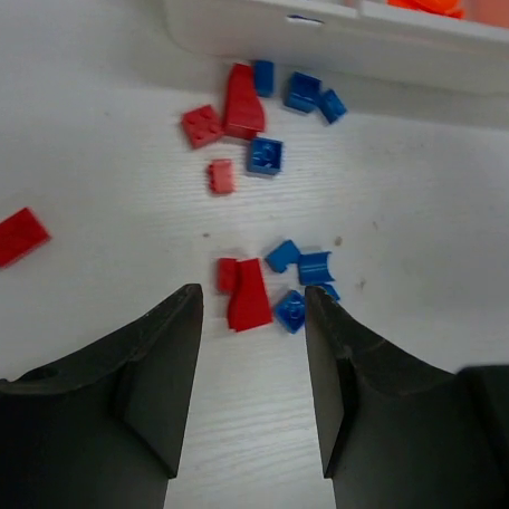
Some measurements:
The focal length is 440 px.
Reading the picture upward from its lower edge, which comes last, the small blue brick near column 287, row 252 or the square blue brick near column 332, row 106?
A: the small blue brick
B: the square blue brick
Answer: B: the square blue brick
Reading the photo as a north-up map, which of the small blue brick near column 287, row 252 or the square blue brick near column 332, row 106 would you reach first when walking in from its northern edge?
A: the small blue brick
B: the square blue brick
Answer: B: the square blue brick
